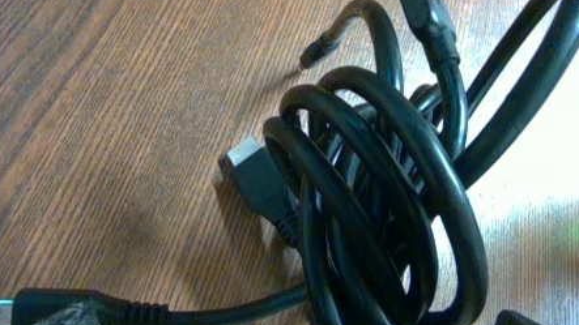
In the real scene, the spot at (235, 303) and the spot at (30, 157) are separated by 10.1 centimeters, point to point.
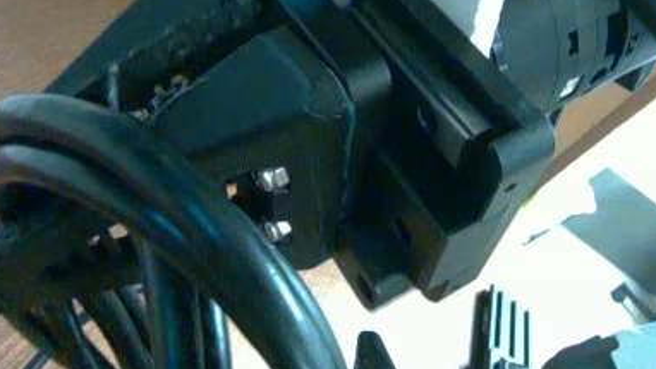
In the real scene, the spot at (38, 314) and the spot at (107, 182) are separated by 6.6 centimeters, point to point.
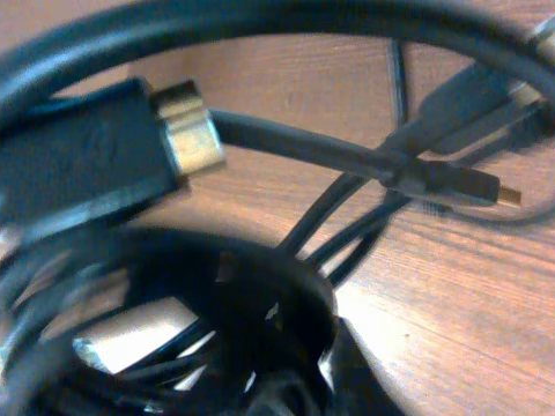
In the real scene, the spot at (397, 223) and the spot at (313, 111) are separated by 16.8 centimeters, point to point.
